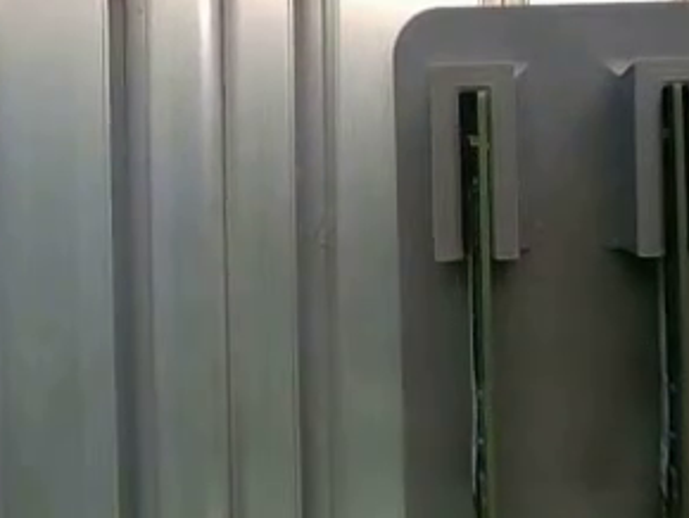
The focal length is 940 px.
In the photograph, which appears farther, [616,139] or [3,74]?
[3,74]

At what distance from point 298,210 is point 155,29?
0.049 meters

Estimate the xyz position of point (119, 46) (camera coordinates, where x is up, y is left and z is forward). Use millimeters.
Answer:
(46, 48, 207)

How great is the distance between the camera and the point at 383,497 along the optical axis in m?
0.199

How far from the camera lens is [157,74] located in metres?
0.204

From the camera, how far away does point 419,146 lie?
187 mm

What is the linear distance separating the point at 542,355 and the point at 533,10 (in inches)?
2.73

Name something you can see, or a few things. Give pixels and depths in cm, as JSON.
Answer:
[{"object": "ram", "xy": [478, 345], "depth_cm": 17.2}]

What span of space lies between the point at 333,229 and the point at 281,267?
1.4 centimetres

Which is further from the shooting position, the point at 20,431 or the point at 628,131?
the point at 20,431

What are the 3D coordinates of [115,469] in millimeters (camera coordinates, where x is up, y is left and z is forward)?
(-45, 48, 210)

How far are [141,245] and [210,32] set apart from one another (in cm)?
4.8

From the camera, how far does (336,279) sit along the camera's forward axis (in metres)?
0.199

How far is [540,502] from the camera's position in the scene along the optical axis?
18.7 cm

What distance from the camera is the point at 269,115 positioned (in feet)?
0.656

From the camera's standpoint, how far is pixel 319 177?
20.0 cm

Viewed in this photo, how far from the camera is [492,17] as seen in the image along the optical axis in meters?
0.185
